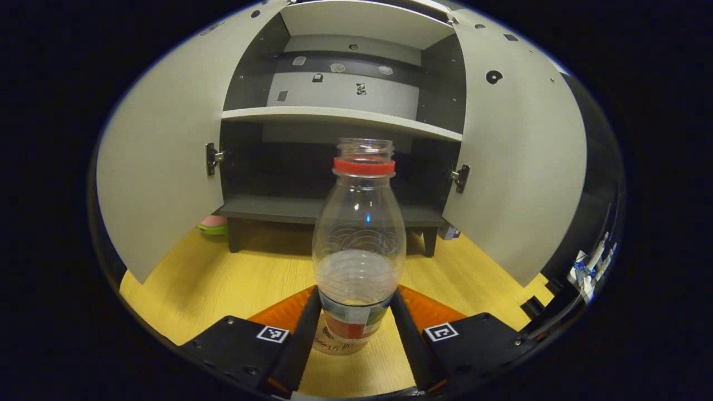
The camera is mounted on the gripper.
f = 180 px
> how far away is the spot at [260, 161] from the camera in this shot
46.9 centimetres from the camera.
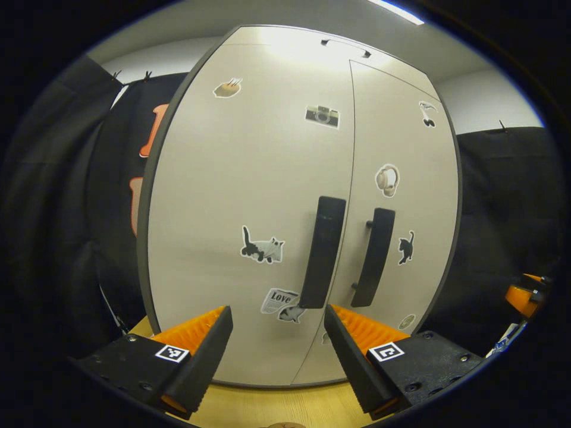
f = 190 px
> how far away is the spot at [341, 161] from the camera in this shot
21.6 centimetres from the camera.
